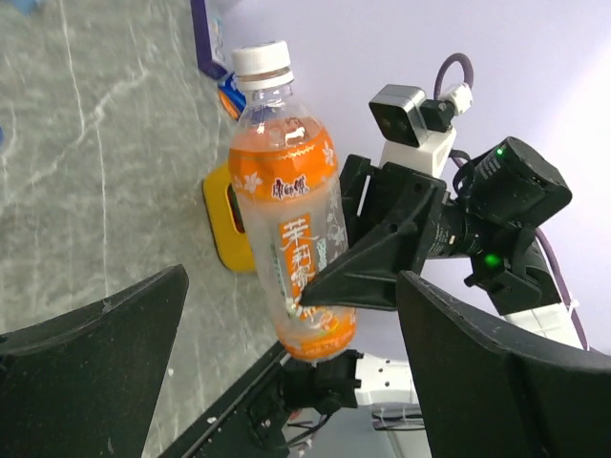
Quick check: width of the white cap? 1.2 inches
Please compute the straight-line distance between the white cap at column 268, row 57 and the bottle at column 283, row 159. 2.0 inches
